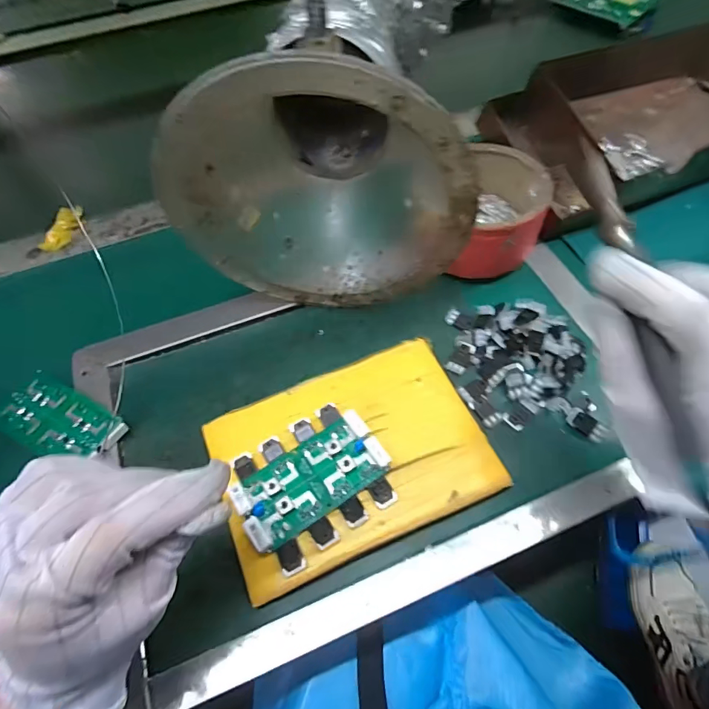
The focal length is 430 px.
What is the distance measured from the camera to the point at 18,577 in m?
0.163

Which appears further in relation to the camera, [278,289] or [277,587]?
[278,289]

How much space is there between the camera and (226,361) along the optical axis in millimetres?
387

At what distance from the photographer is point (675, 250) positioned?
48.0 cm

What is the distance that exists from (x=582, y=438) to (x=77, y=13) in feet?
3.053

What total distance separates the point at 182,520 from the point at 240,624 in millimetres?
142

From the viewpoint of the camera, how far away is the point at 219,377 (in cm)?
38.1

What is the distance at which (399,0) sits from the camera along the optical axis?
0.334 meters

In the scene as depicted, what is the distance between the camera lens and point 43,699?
7.26 inches

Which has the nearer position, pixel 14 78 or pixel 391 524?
pixel 391 524

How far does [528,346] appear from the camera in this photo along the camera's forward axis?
0.360 m

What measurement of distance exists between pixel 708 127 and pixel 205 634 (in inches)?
27.59

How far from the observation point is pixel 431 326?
39.7 cm

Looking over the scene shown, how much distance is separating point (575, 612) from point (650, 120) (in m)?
0.864

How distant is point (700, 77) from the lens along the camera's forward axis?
53.7cm

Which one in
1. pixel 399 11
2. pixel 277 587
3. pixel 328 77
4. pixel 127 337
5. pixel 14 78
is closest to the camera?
pixel 328 77

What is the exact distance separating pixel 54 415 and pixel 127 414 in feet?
0.182

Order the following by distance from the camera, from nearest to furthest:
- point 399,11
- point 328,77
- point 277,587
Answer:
point 328,77 < point 277,587 < point 399,11

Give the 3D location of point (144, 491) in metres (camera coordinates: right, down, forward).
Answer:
(-0.091, 0.060, 0.187)

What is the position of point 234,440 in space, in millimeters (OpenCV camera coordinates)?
(-93, 68, 335)

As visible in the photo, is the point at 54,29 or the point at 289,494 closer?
the point at 289,494

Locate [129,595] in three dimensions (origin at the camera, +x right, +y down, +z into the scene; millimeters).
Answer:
(-99, 107, 187)

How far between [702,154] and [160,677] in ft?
2.040
